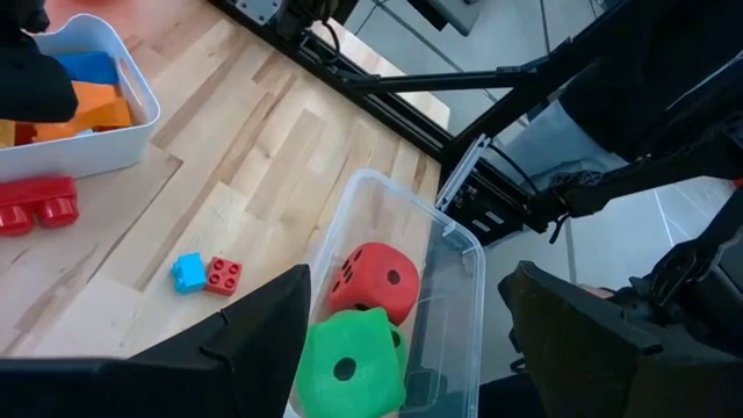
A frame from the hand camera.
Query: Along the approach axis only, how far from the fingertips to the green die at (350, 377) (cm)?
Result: 13.0 centimeters
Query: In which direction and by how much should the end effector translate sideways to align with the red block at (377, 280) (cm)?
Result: 0.8 centimeters left
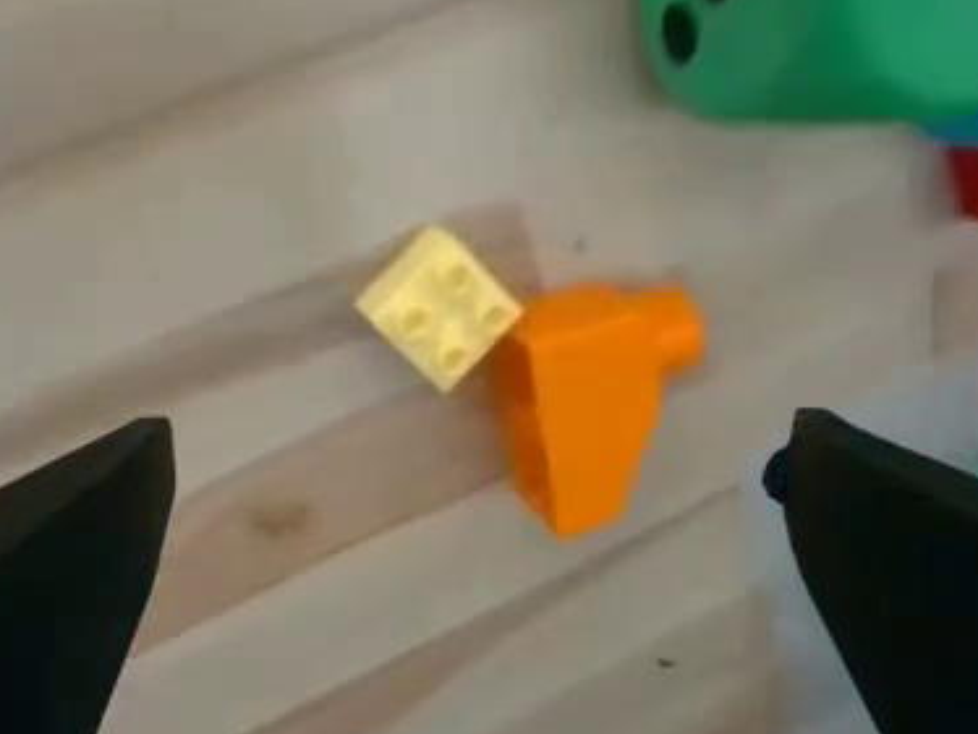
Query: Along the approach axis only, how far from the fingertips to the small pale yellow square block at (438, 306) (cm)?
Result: 11.5 centimeters
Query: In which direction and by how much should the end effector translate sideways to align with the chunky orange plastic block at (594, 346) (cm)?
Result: 4.3 centimeters right
